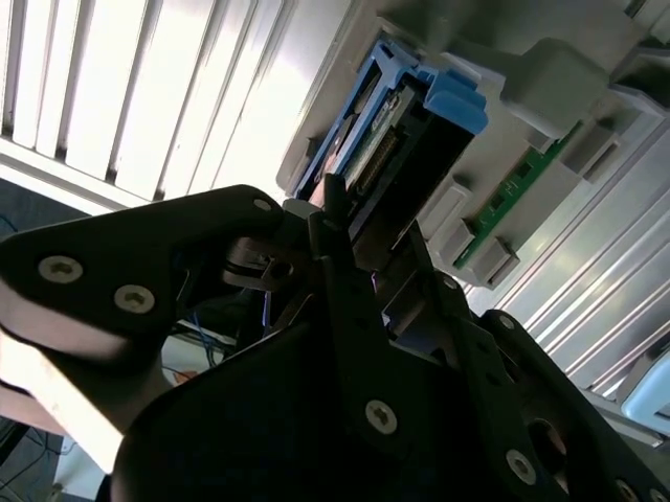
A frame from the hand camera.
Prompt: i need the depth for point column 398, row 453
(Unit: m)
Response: 0.062 m from the camera.

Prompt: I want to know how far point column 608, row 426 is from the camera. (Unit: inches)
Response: 3.8 in from the camera.

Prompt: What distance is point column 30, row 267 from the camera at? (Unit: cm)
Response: Roughly 6.7 cm.

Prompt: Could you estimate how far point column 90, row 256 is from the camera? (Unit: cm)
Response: I'd say 7.4 cm.

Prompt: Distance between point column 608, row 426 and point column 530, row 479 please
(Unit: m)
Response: That's roughly 0.044 m.

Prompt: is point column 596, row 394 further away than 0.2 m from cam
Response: yes

